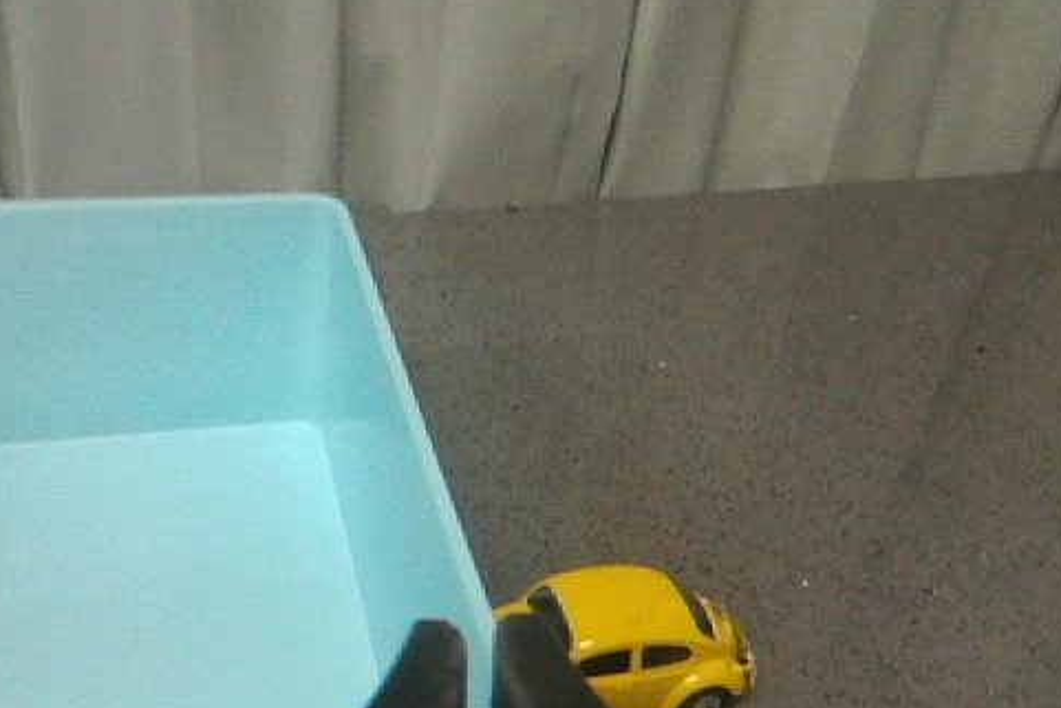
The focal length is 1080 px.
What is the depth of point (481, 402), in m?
0.52
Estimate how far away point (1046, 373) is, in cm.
56.9
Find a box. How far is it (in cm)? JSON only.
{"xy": [113, 528], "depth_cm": 41.3}
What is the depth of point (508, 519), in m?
0.45
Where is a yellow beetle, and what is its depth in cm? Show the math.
Pixel: (658, 649)
Edges: (562, 572), (723, 706)
Size in pixels = sqrt((723 - 562)^2 + (706 - 572)^2) = 209 px
Real size: about 7.0 cm
Distance from the camera = focal length * real size / size in pixels = 1080 * 7.0 / 209 = 36.2 cm
